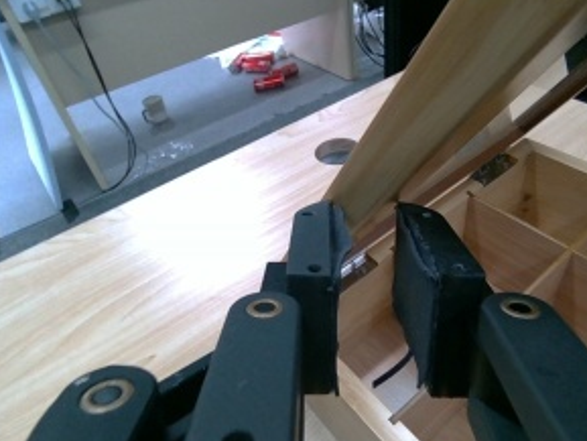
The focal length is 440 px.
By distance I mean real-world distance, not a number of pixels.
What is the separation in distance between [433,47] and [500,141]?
25.0cm

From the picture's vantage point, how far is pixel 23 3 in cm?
123.9

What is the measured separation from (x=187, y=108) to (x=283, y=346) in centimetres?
211.5

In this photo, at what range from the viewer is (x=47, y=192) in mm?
1690

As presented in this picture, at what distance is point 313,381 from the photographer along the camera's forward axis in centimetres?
7.9

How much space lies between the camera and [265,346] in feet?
0.205

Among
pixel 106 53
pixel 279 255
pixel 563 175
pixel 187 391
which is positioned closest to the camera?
pixel 187 391

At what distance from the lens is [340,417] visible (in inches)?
8.57

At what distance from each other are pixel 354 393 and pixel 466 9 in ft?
0.544

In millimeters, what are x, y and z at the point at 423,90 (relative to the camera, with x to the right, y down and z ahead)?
(26, -25, 84)

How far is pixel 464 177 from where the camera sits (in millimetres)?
287

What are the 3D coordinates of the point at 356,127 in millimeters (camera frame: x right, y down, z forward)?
(72, -106, 495)

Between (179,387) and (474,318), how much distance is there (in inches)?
1.94

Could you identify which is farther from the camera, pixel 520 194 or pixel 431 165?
pixel 520 194

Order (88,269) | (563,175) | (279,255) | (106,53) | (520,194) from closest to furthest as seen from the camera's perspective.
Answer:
(563,175) → (520,194) → (279,255) → (88,269) → (106,53)

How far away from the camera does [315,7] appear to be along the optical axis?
1.801 meters

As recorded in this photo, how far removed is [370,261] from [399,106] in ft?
0.552

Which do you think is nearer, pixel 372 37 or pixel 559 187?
pixel 559 187

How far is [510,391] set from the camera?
0.191ft

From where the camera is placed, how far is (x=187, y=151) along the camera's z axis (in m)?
1.770

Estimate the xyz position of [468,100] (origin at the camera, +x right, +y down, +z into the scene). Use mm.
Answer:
(34, -23, 82)

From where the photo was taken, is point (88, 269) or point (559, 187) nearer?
point (559, 187)
